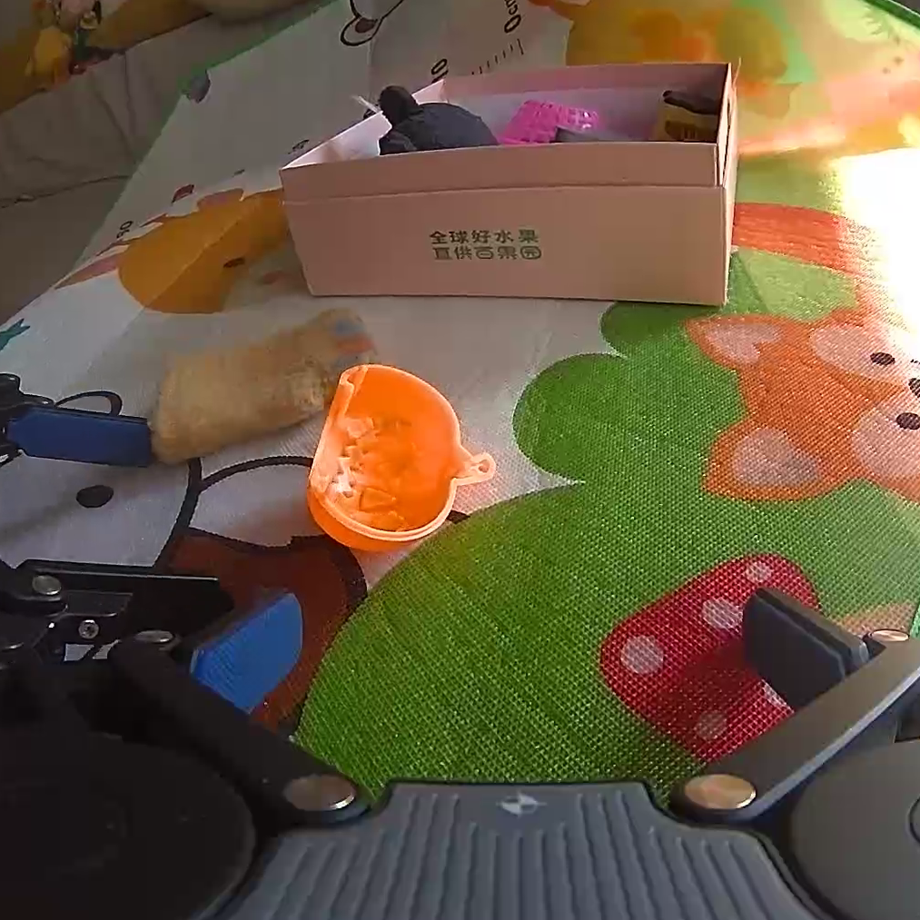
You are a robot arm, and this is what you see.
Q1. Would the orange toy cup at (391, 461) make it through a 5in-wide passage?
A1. yes

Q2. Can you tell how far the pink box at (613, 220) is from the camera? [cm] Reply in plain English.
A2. The camera is separated from the pink box at (613, 220) by 25.1cm.

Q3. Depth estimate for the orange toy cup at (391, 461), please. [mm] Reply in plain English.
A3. The orange toy cup at (391, 461) appears at a camera distance of 184mm.

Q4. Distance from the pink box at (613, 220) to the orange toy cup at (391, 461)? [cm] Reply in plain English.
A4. The real-world distance between the orange toy cup at (391, 461) and the pink box at (613, 220) is approximately 13.3cm.

